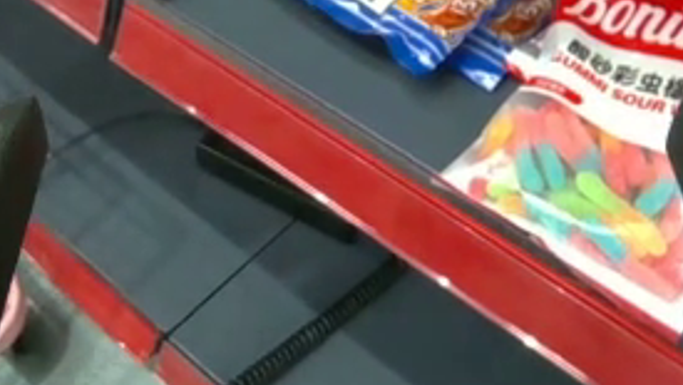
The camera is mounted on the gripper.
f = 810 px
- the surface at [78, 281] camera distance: 0.864 m
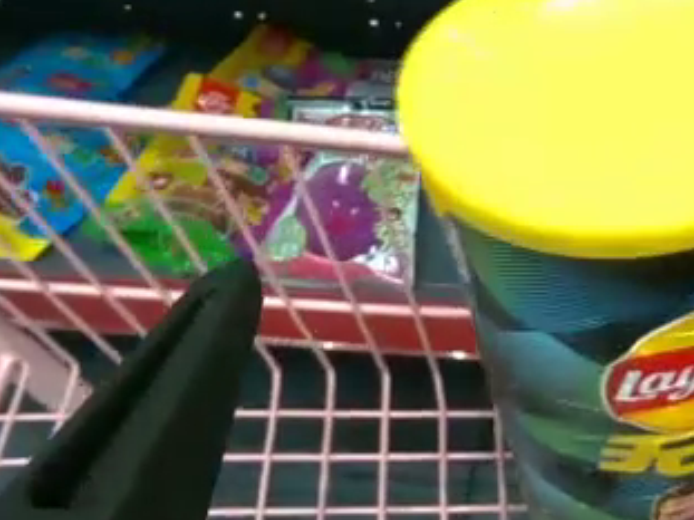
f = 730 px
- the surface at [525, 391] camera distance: 0.142 m
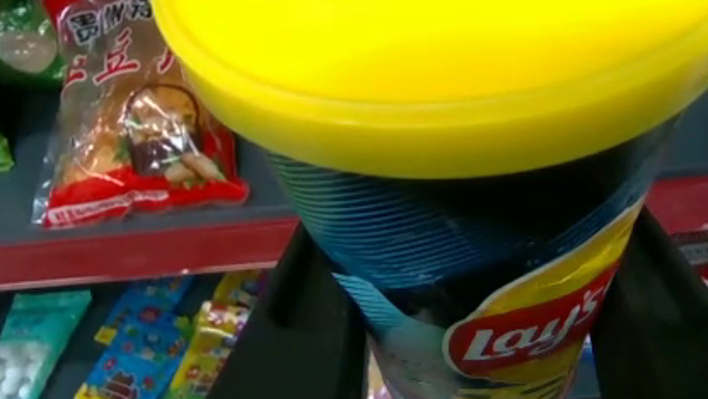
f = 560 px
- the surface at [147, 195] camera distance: 0.456 m
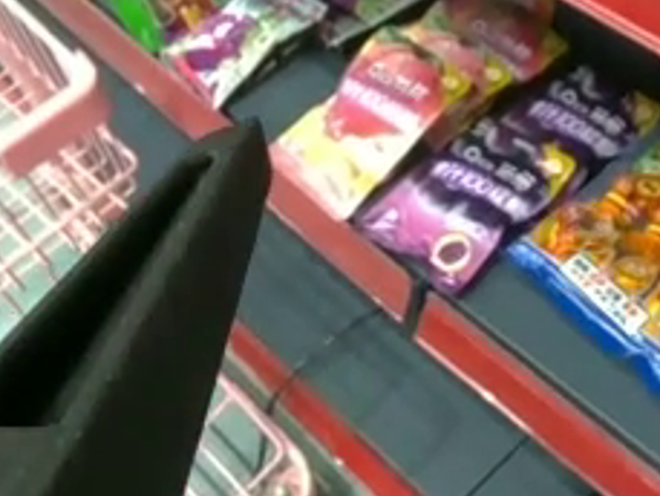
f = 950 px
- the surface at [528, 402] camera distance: 0.679 m
